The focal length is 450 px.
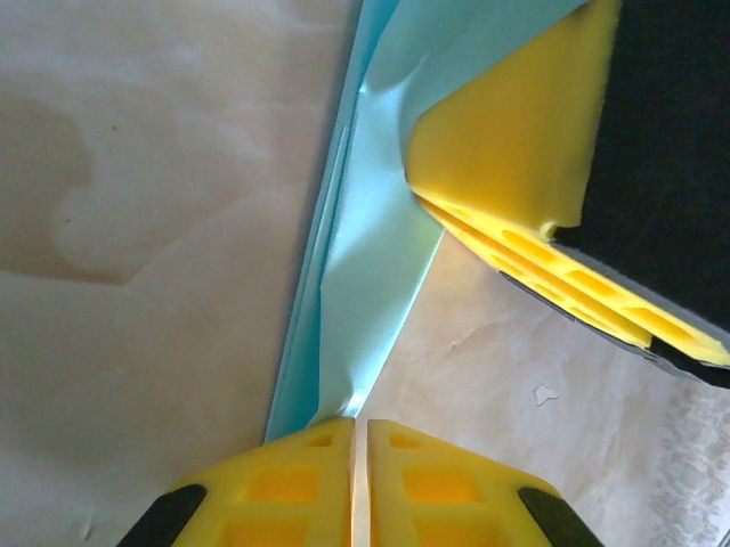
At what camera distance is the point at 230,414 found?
0.082 metres

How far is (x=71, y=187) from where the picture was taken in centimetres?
6.2

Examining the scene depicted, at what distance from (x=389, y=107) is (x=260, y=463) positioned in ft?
0.229

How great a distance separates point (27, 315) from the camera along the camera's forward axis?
61 millimetres

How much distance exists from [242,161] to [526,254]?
0.171 feet

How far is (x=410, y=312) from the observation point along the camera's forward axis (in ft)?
0.350

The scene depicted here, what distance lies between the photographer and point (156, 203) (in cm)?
6.9

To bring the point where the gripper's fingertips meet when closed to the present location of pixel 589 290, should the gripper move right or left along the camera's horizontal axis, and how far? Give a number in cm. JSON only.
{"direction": "right", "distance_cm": 3.8}

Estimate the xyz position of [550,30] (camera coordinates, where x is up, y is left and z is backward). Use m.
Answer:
(0.036, -0.028, -0.065)

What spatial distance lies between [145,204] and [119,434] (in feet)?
0.120

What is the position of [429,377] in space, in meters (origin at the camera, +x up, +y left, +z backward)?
(-0.026, -0.018, -0.115)

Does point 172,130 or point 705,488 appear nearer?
point 172,130

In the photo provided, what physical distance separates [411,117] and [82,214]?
0.062m

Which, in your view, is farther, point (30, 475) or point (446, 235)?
point (446, 235)

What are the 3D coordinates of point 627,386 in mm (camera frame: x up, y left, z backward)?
(-49, -121, -199)

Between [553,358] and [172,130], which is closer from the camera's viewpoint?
[172,130]

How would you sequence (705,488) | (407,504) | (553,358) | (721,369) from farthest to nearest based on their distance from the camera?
1. (705,488)
2. (553,358)
3. (721,369)
4. (407,504)

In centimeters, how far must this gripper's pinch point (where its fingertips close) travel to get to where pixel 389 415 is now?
1.6

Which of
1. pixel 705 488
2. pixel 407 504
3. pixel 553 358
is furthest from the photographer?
pixel 705 488

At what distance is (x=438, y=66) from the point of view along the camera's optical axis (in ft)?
0.301

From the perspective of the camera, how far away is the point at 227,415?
0.269ft

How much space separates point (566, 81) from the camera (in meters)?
0.061

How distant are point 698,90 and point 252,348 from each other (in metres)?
0.077

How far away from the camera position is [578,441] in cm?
17.6

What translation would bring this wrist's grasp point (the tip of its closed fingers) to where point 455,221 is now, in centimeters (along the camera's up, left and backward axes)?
(4.6, -2.0, -0.1)

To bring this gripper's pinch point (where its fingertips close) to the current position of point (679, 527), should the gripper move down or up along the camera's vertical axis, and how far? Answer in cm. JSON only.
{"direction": "down", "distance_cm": 12.8}
